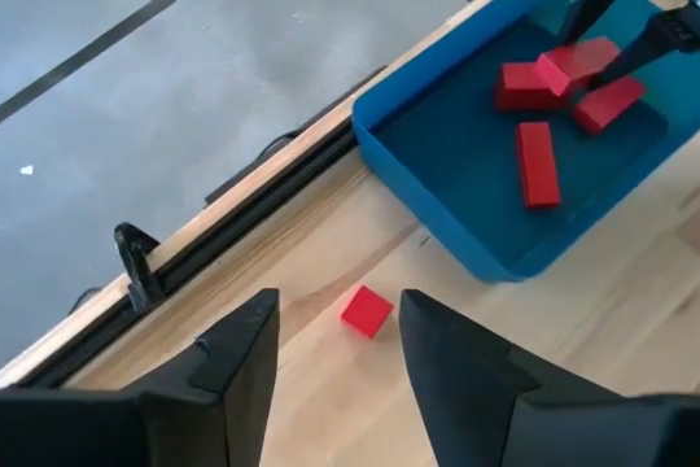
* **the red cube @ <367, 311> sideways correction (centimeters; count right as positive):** +3
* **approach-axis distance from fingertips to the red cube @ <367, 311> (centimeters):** 18
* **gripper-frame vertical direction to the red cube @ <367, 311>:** down
